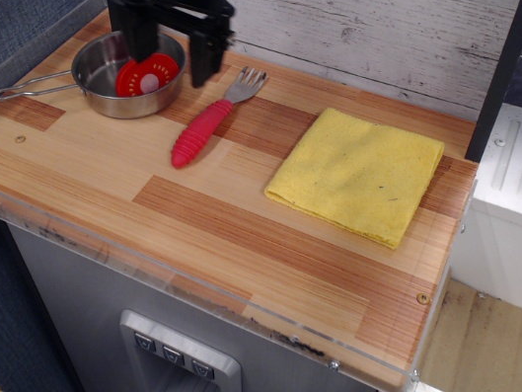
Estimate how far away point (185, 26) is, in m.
0.413
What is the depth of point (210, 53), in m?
0.409
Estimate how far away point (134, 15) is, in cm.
42.5
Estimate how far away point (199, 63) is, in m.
0.415
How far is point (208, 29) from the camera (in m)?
0.399
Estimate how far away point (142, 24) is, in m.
0.443
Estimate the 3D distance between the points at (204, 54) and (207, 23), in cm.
2.1
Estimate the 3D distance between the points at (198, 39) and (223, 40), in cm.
1.6
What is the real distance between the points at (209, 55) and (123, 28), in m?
0.073
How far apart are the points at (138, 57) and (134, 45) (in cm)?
1.2
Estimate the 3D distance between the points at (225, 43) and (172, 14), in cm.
4.6
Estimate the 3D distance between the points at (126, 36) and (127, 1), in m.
0.028
